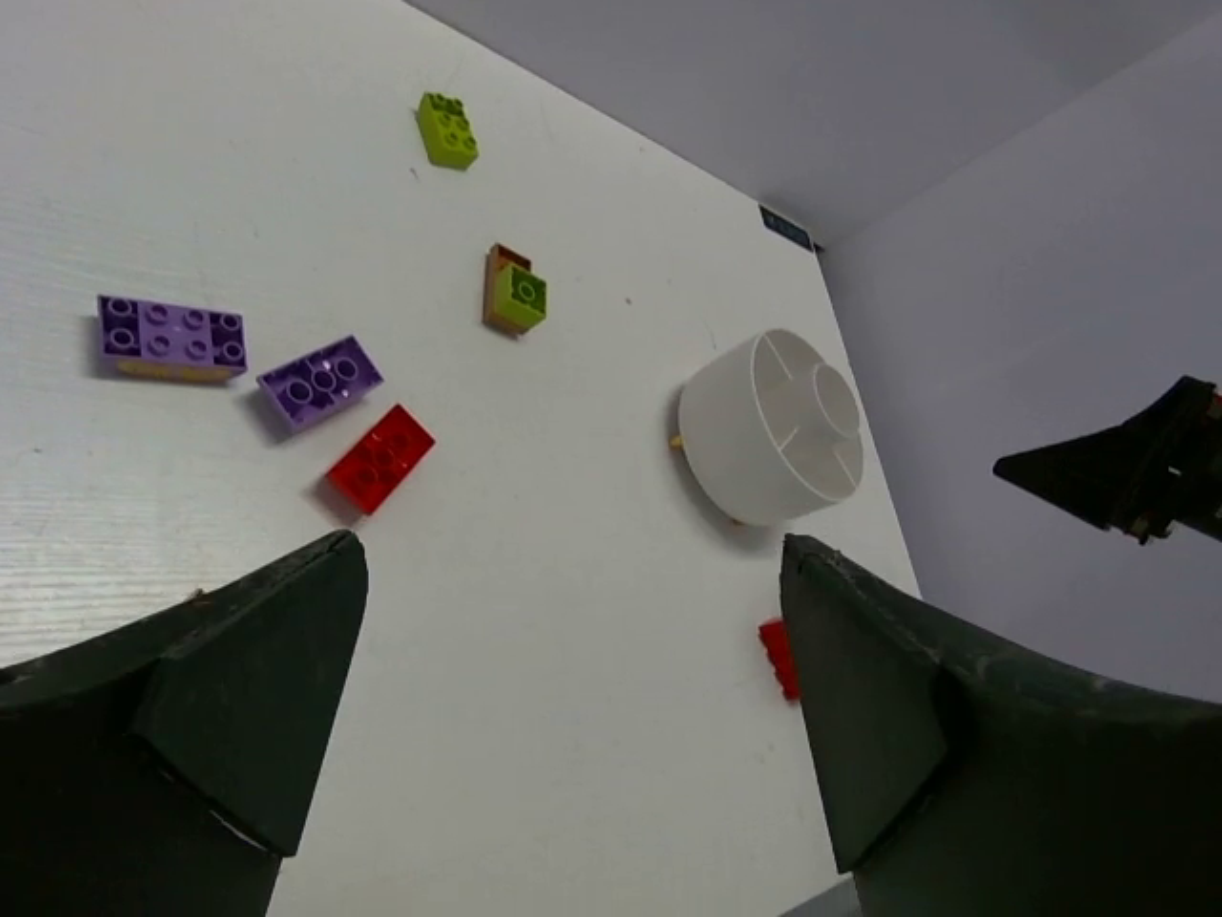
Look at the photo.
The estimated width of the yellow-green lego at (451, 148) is 3.7 cm.
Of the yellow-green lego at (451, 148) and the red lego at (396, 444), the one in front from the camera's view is the red lego.
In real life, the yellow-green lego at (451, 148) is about 5.3 cm long.
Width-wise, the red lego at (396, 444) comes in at 3.2 cm.
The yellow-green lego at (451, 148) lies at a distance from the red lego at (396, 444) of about 24.5 cm.
